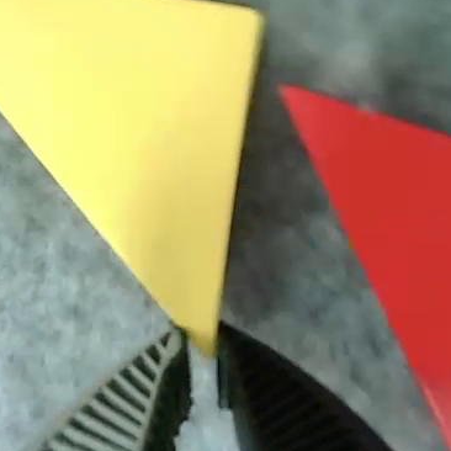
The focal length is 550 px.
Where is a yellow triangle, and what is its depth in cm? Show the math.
Location: (122, 84)
Endpoints: (47, 167), (241, 7)
Span in pixels = √((241 - 47)² + (167 - 7)²) = 251 px
True span ≈ 5.2 cm
Distance from the camera = focal length · true span / span in pixels = 550 · 5.2 / 251 = 11.4 cm
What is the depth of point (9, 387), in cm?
14.5
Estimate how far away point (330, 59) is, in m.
0.10
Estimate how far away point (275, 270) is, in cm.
12.0
